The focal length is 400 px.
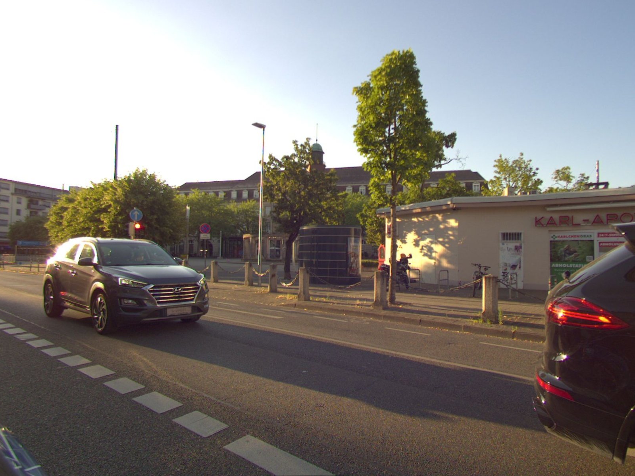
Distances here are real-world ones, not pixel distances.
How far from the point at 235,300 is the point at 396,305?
5.69 meters

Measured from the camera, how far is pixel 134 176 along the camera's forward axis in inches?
1138

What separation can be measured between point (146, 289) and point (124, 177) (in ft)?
86.8

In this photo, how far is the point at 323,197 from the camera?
2584 centimetres

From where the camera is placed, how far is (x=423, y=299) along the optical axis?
12914mm

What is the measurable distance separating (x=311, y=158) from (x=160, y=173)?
1375cm

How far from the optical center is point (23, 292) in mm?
13842

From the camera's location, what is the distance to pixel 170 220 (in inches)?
1142

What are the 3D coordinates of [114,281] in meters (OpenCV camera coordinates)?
(-3.36, 0.70, 6.53)

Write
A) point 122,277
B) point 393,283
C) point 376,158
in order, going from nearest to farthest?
point 122,277, point 376,158, point 393,283

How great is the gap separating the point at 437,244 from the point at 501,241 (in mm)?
2905

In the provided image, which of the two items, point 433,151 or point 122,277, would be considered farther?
point 433,151

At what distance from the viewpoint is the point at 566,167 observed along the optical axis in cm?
3917

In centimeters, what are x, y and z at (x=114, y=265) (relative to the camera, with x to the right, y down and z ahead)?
(-375, 51, 732)

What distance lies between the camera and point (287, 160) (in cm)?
2289

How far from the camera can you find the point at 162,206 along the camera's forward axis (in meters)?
28.9

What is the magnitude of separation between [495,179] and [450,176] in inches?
264

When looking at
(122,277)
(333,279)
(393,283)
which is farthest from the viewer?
(333,279)

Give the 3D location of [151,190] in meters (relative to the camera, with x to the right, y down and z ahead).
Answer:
(-12.10, -3.37, 28.79)

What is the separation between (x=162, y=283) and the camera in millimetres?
6810

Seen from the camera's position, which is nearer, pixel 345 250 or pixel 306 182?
pixel 345 250

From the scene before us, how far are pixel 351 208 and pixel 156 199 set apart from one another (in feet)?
147
